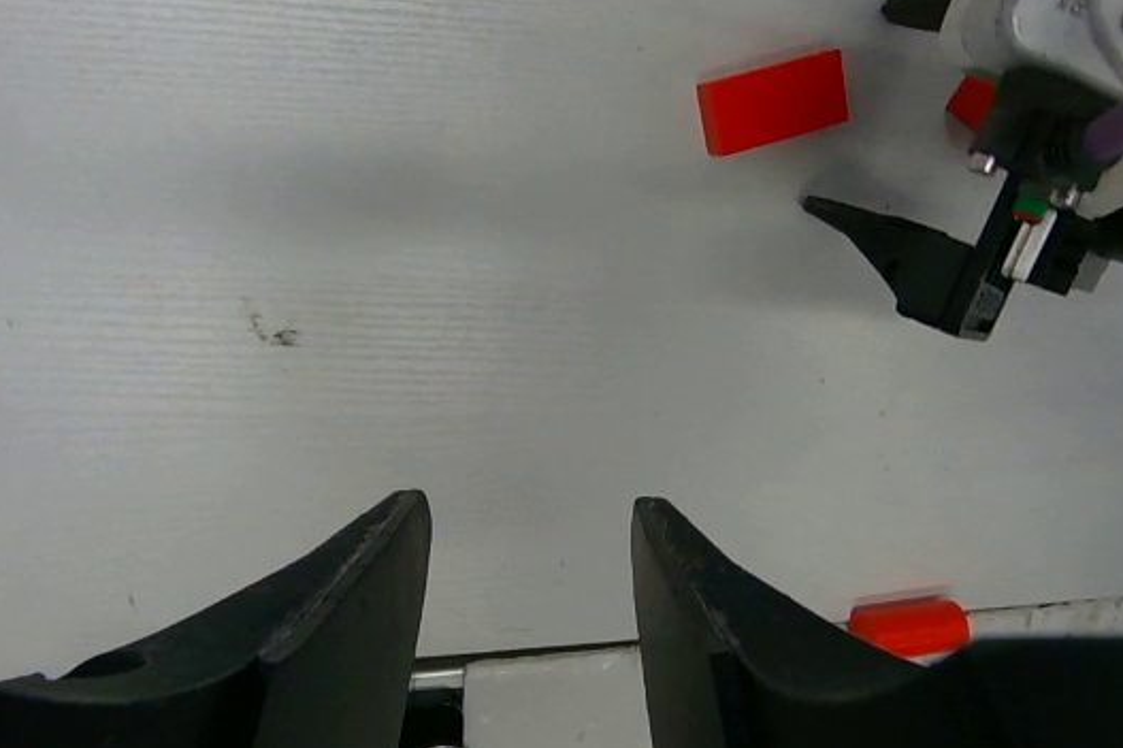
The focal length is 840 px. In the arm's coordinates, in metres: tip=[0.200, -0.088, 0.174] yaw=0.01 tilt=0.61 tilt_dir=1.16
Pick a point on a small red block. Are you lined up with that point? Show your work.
Small red block: at (789, 99)
Spot straight below the gripper: (422, 319)
Gap right in the image ≈ 0.132 m
Gap up in the image ≈ 0.076 m
Image right, in the arm's axes = (cos(yaw), sin(yaw)) = (cos(0.01), sin(0.01)) = (1.000, 0.010)
Image up, in the arm's axes = (-sin(yaw), cos(yaw)) = (-0.010, 1.000)
Move = gap right · image right + gap up · image up = 0.132 · (1.000, 0.010) + 0.076 · (-0.010, 1.000) = (0.131, 0.077) m
New position = tip + move = (0.200, -0.088) + (0.131, 0.077) = (0.331, -0.011) m
Distance to move = √(0.131² + 0.077²) = 0.152 m
Lined up (within 0.02 m)? 0.152 ≥ 0.02, so no
